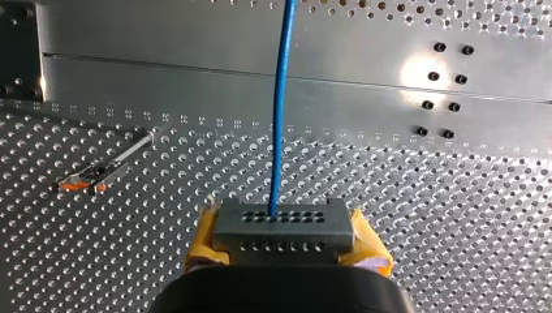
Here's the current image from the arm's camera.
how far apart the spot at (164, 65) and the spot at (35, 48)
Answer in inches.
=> roughly 5.2 inches
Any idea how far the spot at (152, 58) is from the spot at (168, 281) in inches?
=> roughly 10.7 inches
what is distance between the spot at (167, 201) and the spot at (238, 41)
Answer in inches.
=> roughly 8.0 inches
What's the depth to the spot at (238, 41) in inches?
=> roughly 16.2 inches
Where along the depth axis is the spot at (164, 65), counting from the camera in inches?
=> roughly 16.6 inches
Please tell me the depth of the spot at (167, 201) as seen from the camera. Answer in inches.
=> roughly 18.3 inches
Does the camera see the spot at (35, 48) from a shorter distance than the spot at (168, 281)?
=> yes
